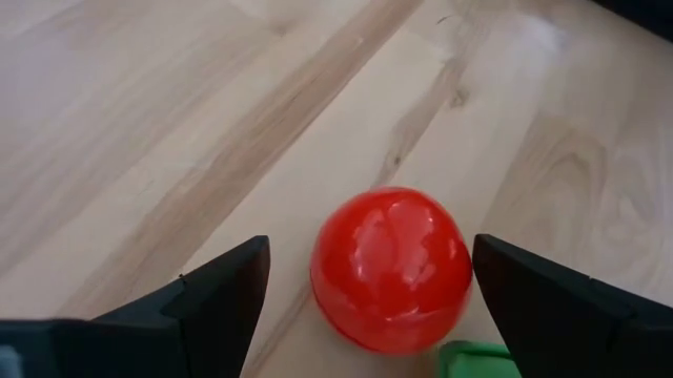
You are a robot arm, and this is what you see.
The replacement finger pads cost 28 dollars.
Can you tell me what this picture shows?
A glossy red round object sits on a light wood-grain surface between two dark gripper fingers, with part of a green item at the bottom edge.
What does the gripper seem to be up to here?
It seems to be lining up its two fingers around a shiny red round object, perhaps to pick it up.
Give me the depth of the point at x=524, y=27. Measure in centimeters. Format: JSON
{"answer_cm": 21.2}
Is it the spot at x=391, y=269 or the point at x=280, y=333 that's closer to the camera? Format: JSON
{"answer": "spot at x=391, y=269"}
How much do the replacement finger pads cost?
The replacement finger pads cost 28 dollars.
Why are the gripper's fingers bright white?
They aren't white; they're black.
